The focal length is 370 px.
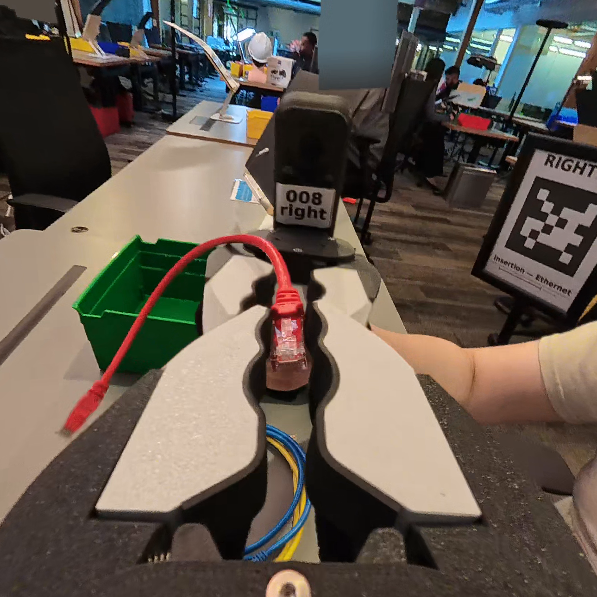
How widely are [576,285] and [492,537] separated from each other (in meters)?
0.850

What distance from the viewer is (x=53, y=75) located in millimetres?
1330

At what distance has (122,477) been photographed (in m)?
0.065

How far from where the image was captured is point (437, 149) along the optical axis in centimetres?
464.3

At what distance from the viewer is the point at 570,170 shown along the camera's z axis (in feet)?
2.368

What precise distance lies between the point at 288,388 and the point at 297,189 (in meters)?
0.132

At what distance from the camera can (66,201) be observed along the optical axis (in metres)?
1.113

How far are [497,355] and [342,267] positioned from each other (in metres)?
0.323

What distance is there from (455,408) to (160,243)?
0.574m

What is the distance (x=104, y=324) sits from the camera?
419mm

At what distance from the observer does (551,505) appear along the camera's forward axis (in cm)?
6.2

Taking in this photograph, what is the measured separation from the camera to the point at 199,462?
68mm

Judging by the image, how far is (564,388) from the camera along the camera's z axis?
0.406m

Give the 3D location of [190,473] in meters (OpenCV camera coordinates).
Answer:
(-0.020, 0.033, 0.066)

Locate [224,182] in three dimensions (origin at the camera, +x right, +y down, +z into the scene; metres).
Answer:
(-0.258, -0.391, 1.334)

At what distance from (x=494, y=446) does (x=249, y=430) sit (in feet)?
0.164

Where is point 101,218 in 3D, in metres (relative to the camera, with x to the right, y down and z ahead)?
(-0.485, -0.189, 0.932)
